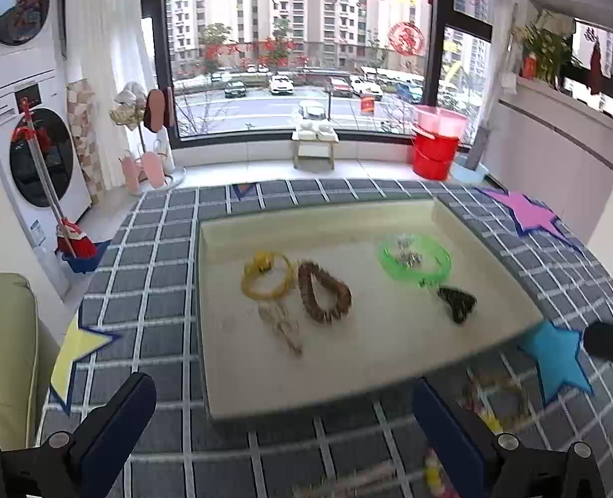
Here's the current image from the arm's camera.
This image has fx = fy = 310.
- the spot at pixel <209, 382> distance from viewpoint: 0.17 meters.
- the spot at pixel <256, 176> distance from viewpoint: 1.78 meters.
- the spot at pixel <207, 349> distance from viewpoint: 0.19 meters.
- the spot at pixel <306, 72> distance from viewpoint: 1.76 meters.
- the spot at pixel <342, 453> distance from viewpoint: 0.16 meters.
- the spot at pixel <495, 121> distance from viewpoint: 1.76 meters.
